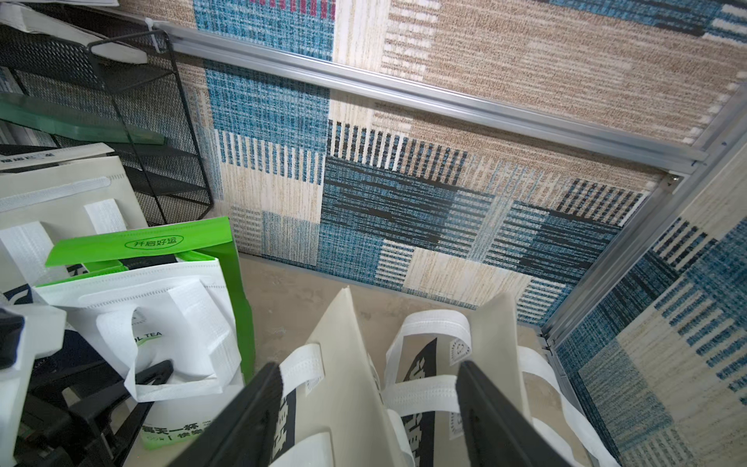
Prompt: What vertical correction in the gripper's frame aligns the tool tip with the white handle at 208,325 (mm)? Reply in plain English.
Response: The up/down offset of the white handle at 208,325 from the tool axis, in the gripper's frame, is 94 millimeters down.

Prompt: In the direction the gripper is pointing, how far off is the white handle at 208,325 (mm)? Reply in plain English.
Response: The axial distance from the jaws to the white handle at 208,325 is 118 millimeters.

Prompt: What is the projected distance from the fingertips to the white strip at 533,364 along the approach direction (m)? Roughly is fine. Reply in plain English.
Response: Measured along the approach axis, the fingertips are short of the white strip at 533,364 by 0.09 meters.

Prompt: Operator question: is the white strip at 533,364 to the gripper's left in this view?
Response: Nope

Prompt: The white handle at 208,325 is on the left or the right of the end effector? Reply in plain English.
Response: The lateral correction needed for the white handle at 208,325 is to the left.

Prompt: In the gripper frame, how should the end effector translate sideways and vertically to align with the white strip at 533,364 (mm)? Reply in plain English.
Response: Aligning the claw with the white strip at 533,364 in the gripper's own frame takes 140 millimeters right and 109 millimeters down.

